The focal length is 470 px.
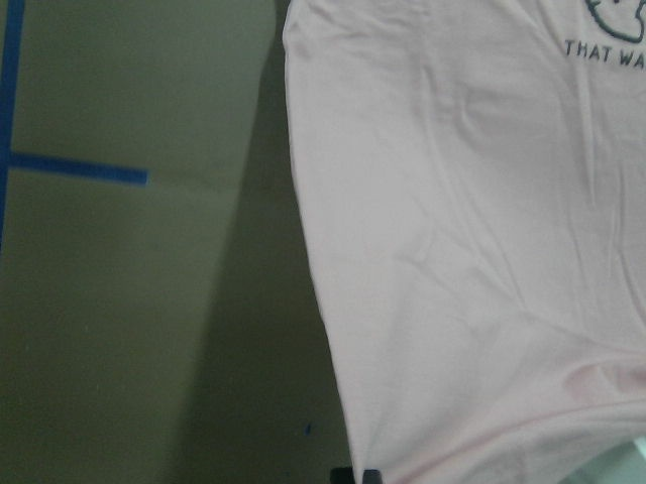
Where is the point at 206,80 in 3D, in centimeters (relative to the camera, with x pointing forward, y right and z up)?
(31.1, -7.7, 10.9)

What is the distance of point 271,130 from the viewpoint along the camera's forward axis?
1.036 feet

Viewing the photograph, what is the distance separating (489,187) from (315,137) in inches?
4.82

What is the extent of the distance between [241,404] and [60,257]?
0.515ft

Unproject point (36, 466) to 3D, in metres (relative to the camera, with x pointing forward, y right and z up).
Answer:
(0.319, -0.196, -0.152)

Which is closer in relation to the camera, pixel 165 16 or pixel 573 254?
pixel 165 16

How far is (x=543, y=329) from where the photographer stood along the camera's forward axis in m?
0.302

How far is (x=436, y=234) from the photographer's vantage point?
294 mm

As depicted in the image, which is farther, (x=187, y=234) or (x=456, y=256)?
(x=187, y=234)

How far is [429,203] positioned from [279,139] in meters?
0.108

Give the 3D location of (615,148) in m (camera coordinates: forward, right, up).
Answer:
(0.331, 0.207, 0.068)

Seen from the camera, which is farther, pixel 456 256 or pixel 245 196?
pixel 245 196

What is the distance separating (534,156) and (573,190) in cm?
3.8

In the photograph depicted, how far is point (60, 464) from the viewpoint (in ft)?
1.052

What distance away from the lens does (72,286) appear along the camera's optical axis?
0.311m

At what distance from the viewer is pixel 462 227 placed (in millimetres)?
303

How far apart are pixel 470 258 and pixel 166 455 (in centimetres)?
24.7

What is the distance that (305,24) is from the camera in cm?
29.9

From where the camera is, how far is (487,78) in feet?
1.036

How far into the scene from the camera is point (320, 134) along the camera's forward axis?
0.960 feet

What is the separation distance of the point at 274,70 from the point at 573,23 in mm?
209
